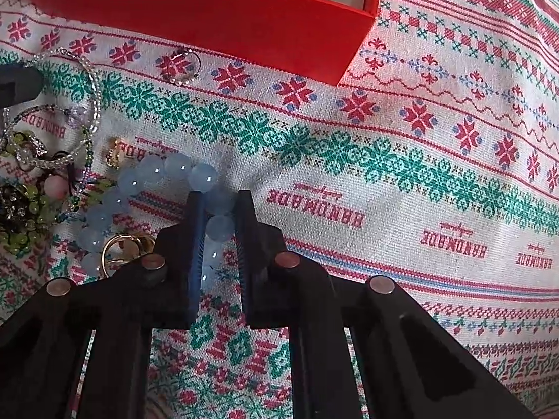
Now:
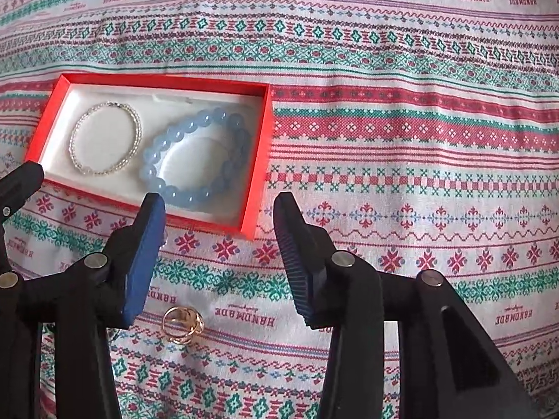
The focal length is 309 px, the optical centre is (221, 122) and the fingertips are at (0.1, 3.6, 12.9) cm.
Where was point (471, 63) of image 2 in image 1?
out of view
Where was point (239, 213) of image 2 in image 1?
[356, 7]
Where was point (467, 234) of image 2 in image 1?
out of view
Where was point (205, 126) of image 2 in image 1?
out of view
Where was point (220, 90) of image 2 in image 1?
out of view
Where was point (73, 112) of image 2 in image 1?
out of view
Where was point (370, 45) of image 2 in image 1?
out of view
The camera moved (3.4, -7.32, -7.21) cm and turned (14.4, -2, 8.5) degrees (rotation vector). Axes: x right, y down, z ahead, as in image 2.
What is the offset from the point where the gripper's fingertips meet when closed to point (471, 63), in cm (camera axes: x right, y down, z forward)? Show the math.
Match in image 1: out of view, so can't triangulate
Estimated depth ≈ 21.5 cm
Right of the camera ≈ 23.3 cm
Down from the camera ≈ -5.6 cm
From the fingertips = (right, down, depth) - fingertips = (23.3, -5.6, 21.5) - (0.1, 3.6, 12.9) = (23.2, -9.2, 8.6) cm
Between the fingers? no
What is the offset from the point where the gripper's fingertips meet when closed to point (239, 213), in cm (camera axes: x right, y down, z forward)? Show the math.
Match in image 1: (356, 7)
Lens distortion: too large to triangulate
Estimated depth ≈ 17.2 cm
Right of the camera = (x - centre x) × depth / focal length = (239 - 221) × 17.2 / 309 = 1.0 cm
Down from the camera = (y - centre y) × depth / focal length = (213 - 122) × 17.2 / 309 = 5.1 cm
From the fingertips = (right, down, depth) - fingertips = (1.0, 5.1, 17.2) - (0.1, 3.6, 12.9) = (0.9, 1.5, 4.3) cm
Between the fingers? no
